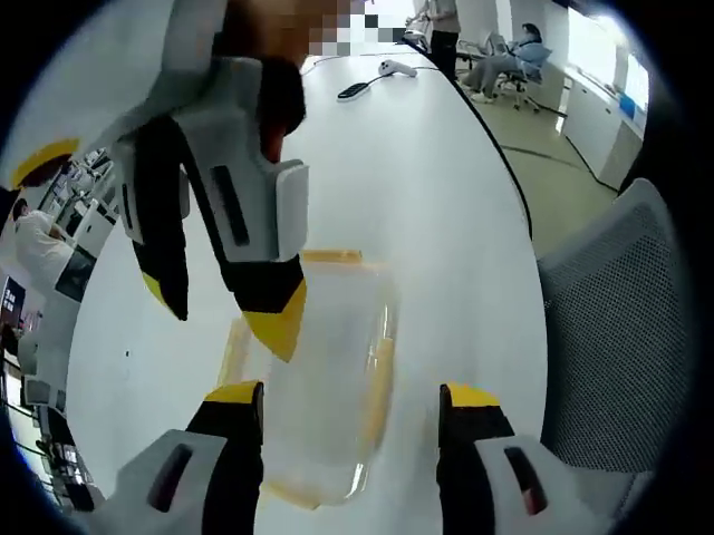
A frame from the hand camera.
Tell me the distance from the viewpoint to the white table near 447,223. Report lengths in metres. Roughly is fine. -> 0.25
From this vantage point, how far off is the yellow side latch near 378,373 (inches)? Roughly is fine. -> 8
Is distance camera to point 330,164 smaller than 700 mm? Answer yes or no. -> yes
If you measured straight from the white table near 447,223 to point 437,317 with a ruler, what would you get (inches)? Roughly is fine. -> 4
